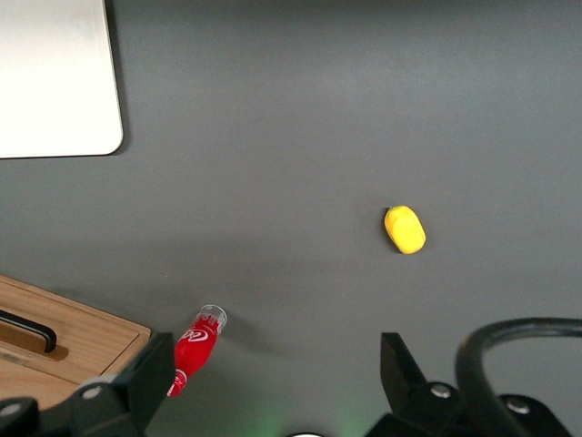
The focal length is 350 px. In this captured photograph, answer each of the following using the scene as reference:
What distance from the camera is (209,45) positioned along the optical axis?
0.532 meters

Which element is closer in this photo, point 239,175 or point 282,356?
point 239,175

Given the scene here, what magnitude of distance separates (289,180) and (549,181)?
0.417 meters

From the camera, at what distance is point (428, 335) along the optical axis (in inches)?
24.56

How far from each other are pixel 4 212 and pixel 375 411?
0.764 m

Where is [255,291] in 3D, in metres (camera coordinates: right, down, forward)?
(-0.071, 0.129, 0.619)

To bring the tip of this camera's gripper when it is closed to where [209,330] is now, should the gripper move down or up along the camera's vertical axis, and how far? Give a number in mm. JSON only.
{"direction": "down", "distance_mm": 125}

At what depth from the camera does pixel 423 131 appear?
54.6cm

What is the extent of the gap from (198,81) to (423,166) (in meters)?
0.378

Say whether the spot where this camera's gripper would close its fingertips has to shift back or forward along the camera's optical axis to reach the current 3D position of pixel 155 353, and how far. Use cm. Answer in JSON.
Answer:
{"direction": "back", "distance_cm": 3.0}

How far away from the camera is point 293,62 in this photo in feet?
1.746

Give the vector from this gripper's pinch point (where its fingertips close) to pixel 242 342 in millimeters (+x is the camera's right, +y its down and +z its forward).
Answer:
(-87, 174, 488)

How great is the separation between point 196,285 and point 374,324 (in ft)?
1.059

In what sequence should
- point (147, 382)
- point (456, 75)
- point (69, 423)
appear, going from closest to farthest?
point (69, 423) → point (147, 382) → point (456, 75)

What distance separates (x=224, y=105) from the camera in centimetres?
55.0

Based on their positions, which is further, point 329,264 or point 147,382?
point 329,264

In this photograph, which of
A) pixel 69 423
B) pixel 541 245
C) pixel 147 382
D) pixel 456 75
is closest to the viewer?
pixel 69 423

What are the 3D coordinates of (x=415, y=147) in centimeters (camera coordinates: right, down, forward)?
(18.9, -11.2, 55.2)

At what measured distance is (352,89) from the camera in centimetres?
53.7

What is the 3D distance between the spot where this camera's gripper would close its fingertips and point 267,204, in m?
0.436

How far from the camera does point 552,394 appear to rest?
642 millimetres

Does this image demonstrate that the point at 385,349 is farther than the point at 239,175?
No

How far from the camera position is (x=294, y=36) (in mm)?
524

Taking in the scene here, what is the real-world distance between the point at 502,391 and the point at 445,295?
23.0 cm

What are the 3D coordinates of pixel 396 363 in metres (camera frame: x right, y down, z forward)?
(0.032, 0.046, 0.111)

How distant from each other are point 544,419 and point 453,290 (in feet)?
1.867

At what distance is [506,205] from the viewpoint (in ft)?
1.859
